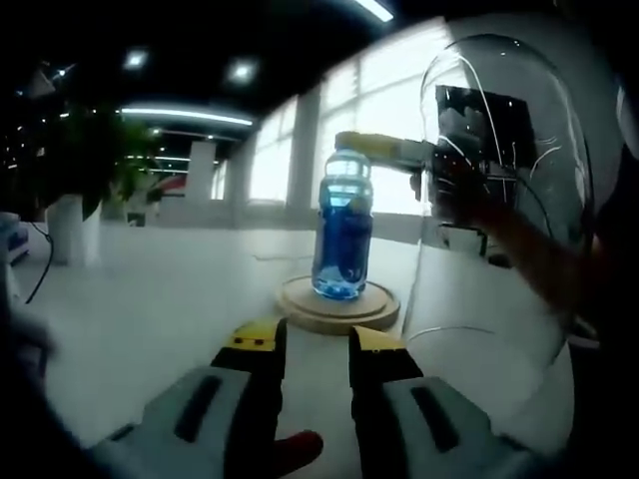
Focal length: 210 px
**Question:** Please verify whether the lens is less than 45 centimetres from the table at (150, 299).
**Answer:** Yes

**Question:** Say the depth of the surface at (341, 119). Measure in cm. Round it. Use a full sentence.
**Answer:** The surface at (341, 119) appears at a camera distance of 209 centimetres.

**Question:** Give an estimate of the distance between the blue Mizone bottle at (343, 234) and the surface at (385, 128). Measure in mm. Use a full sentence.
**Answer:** The direct distance between the blue Mizone bottle at (343, 234) and the surface at (385, 128) works out to 1721 millimetres.

